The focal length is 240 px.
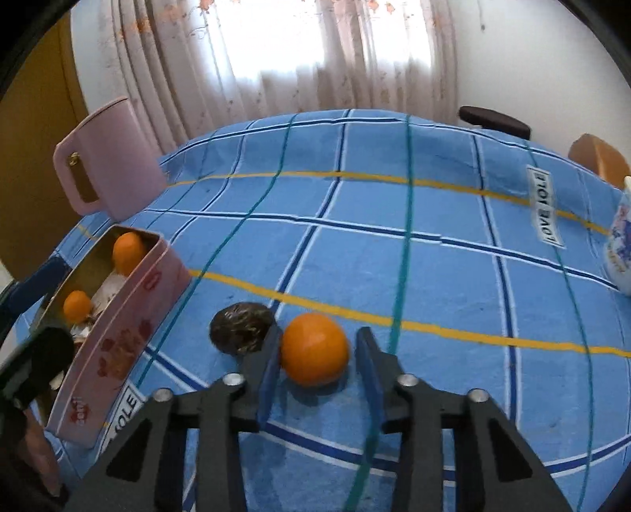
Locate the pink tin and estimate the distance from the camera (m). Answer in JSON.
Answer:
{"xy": [130, 326], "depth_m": 0.134}

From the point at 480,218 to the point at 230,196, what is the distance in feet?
0.90

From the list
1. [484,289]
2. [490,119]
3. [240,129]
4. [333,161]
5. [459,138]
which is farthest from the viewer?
[490,119]

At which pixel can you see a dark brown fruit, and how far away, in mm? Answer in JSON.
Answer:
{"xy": [241, 328], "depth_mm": 111}

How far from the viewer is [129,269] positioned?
0.18m

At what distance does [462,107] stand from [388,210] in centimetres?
190.1

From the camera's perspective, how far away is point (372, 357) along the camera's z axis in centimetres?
9.1

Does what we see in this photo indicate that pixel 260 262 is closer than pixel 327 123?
Yes

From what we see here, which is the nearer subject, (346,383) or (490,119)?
(346,383)

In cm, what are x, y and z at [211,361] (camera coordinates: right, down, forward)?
(-6.6, 5.6, 13.3)

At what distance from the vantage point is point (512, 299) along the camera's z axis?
0.12 meters

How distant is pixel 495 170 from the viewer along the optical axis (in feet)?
0.60

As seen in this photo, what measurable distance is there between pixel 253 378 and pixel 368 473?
73 mm

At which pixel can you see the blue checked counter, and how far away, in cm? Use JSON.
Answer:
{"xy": [434, 276], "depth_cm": 14.9}

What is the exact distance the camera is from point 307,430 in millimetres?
101

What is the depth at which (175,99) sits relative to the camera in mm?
657

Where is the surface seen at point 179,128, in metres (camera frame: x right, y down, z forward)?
(-0.558, -0.574, 0.729)

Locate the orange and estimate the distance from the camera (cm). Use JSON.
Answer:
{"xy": [315, 349], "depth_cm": 10.1}

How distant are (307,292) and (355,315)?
0.04 metres

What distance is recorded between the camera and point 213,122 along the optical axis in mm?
802

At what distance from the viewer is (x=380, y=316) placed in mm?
138
